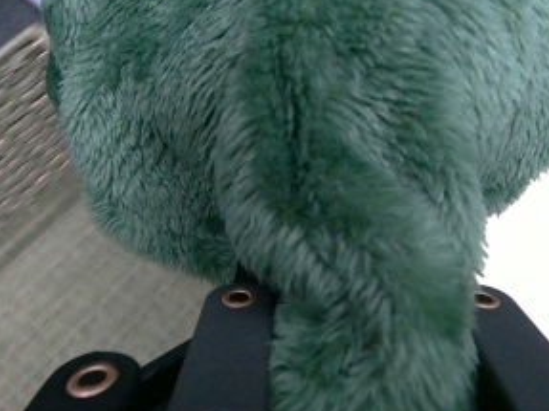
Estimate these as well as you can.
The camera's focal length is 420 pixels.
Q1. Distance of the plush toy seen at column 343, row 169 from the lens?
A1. The plush toy seen at column 343, row 169 sits about 7.0 cm away.

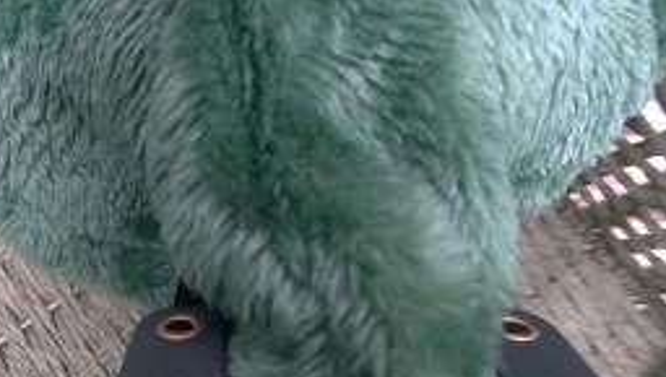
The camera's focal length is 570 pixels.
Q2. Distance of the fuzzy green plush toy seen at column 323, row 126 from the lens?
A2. The fuzzy green plush toy seen at column 323, row 126 sits about 7.2 cm away.

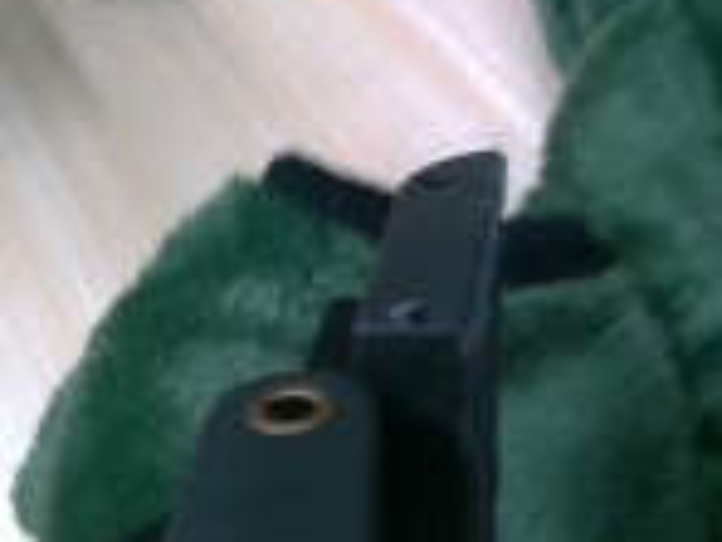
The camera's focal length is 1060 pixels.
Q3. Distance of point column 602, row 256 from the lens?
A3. Point column 602, row 256 sits about 13.6 cm away.

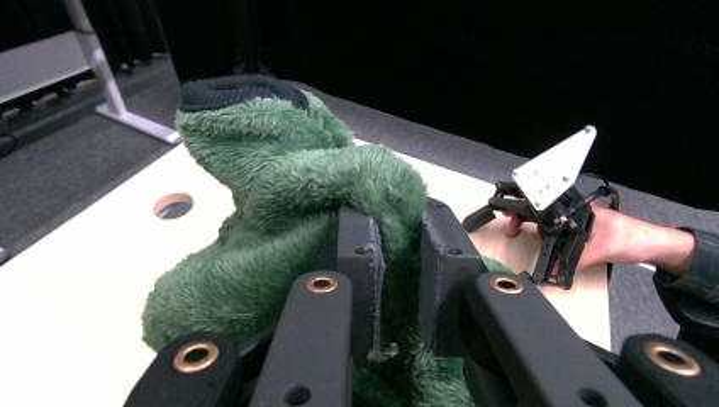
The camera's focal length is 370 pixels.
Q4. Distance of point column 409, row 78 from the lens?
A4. Point column 409, row 78 sits about 134.6 cm away.

